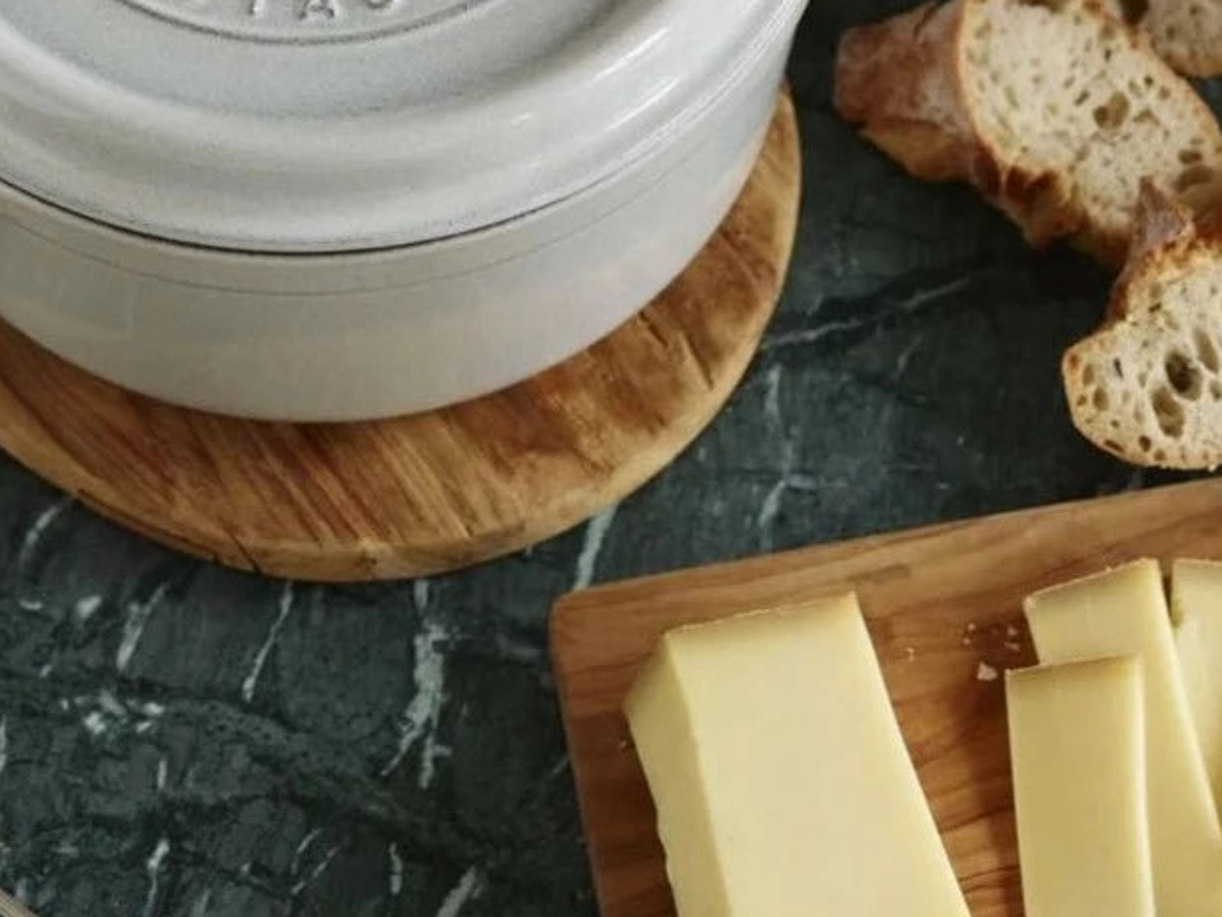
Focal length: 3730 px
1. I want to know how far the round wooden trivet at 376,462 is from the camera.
34.8 inches
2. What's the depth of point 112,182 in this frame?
30.1 inches
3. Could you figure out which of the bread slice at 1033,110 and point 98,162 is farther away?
The bread slice at 1033,110
